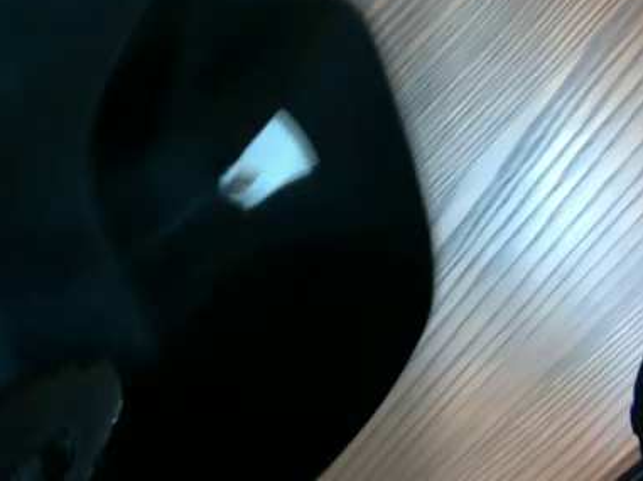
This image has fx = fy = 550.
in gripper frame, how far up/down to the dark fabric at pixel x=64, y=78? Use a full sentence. In the gripper frame, the vertical correction needed to align with the dark fabric at pixel x=64, y=78 is 2.1 centimeters up.
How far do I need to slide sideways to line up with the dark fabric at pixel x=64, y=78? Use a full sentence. The horizontal offset in the image from the tool tip to the dark fabric at pixel x=64, y=78 is 10.6 centimeters to the left.
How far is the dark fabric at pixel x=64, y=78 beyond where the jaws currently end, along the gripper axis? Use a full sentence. Projected onto the approach axis, the distance from the fingertips to the dark fabric at pixel x=64, y=78 comes to 11.2 centimeters.
